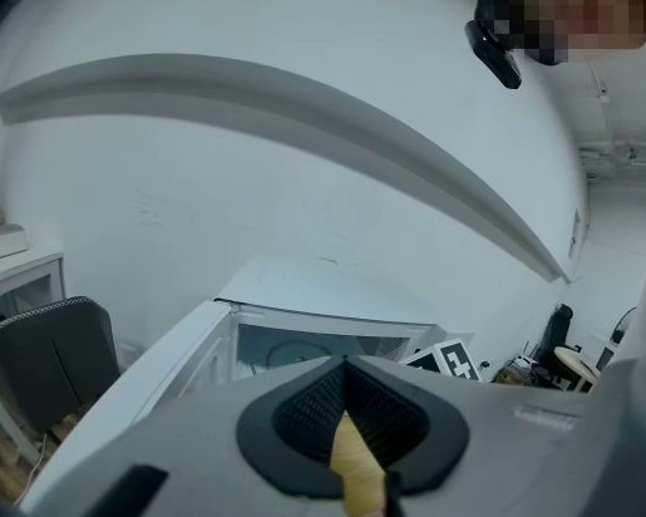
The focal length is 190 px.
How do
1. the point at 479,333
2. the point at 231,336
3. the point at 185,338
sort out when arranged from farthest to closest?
the point at 479,333
the point at 231,336
the point at 185,338

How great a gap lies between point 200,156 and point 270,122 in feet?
0.87

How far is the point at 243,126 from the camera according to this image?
56.3cm

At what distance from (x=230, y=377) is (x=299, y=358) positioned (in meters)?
0.22

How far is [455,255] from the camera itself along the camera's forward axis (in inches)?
32.80

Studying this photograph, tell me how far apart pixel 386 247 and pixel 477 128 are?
64.5 centimetres

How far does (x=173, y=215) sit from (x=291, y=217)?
42.0cm

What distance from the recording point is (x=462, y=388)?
5.4 centimetres

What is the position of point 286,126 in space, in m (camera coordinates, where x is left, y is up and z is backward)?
(0.133, 0.464, -0.590)

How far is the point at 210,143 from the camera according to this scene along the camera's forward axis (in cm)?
55.2

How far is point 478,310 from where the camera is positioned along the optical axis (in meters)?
0.96

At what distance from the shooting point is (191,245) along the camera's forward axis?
59.9cm

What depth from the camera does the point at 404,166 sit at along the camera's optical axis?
2.283 feet

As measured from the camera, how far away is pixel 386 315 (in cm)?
29.8

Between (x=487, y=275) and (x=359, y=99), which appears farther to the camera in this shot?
(x=487, y=275)

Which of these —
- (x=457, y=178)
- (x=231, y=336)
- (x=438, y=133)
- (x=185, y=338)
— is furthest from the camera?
(x=457, y=178)

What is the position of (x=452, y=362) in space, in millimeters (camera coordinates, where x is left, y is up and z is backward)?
(-135, -110, -158)

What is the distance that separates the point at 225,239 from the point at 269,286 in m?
0.43

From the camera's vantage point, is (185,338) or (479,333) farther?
(479,333)

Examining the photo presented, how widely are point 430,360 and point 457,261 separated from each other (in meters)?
0.90

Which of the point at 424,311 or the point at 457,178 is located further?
the point at 457,178

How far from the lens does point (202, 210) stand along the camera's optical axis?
58.8 cm

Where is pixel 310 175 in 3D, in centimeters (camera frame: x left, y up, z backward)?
(4.6, 29.3, -63.9)
